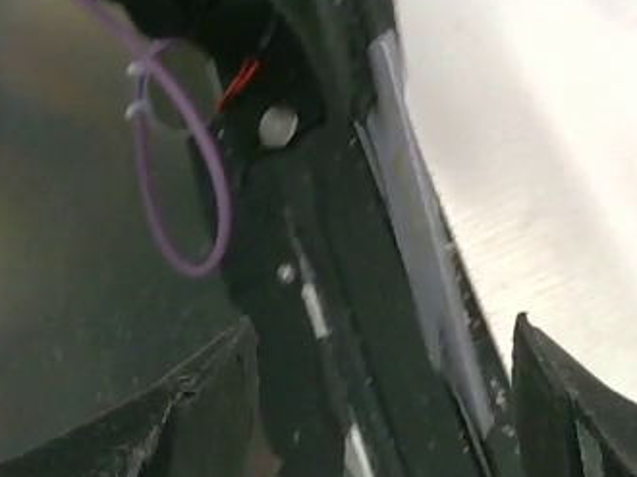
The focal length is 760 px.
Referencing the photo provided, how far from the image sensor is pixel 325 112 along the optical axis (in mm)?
508

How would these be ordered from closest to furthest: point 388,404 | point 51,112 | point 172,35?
1. point 388,404
2. point 172,35
3. point 51,112

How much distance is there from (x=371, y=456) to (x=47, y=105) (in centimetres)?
42.1

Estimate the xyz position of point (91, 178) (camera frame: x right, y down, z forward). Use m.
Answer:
(-0.176, -0.047, 0.622)

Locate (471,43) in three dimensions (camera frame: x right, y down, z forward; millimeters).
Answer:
(95, -120, 460)

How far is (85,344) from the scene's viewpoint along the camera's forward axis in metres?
0.586

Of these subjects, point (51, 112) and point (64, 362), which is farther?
point (51, 112)

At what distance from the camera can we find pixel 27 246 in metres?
0.645

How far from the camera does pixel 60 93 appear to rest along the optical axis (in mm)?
665

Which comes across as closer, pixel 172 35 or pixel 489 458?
pixel 489 458

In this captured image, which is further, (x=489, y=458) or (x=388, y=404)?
(x=388, y=404)

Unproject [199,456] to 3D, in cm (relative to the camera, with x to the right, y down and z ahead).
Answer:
(-1.7, 3.2, 11.4)

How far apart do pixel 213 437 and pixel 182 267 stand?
1.424ft

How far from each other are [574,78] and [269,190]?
21.4cm

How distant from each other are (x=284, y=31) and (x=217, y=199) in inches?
4.94

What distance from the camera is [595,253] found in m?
0.392

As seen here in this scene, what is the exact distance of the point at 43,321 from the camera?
61.7 cm

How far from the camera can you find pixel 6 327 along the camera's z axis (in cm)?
63.9

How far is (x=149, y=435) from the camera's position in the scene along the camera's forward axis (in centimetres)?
9.5

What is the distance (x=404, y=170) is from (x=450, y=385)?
263 mm

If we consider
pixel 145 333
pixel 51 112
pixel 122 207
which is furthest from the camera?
pixel 51 112

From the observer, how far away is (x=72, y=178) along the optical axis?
63.3 centimetres

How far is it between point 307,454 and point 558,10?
1.001ft
